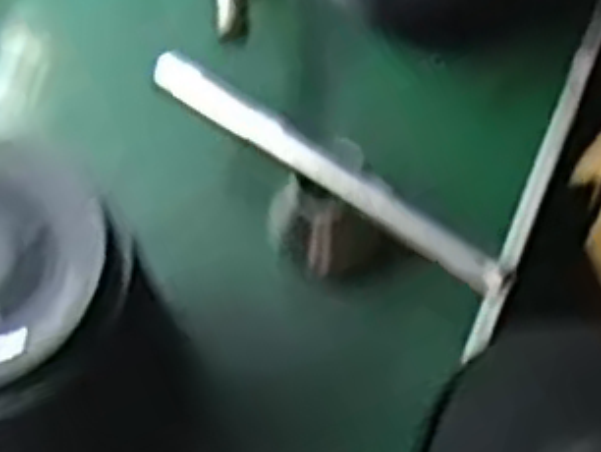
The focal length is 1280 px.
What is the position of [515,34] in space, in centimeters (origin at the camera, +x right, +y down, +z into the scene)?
(12.6, -11.2, 74.3)

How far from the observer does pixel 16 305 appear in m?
0.517

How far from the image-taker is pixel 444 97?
0.728 m

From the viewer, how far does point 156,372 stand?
633 millimetres

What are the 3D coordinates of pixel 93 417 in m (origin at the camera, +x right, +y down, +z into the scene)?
(-0.099, 0.092, 0.627)

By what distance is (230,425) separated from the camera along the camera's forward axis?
2.076ft

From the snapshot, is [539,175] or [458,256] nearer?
[458,256]

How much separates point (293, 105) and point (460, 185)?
0.102 meters

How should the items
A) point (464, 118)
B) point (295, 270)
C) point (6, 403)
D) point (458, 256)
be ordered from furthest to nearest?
point (464, 118) → point (295, 270) → point (458, 256) → point (6, 403)

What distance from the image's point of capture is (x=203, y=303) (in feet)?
2.092

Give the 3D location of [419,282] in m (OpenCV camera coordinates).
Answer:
(0.062, 0.029, 0.671)

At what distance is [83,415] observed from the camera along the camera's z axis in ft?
2.053

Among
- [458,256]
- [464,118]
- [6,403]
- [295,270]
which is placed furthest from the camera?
[464,118]

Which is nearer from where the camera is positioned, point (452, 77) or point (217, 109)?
point (217, 109)

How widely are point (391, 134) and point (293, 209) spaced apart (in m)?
0.107

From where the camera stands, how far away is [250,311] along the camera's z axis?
0.643m

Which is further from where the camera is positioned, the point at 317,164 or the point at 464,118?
the point at 464,118

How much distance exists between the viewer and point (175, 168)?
65.8cm

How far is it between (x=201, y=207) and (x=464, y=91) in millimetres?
178

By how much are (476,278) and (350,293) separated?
90mm

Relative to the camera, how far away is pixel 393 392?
0.650 m

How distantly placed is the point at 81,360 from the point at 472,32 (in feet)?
1.072

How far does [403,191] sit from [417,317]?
0.073 metres
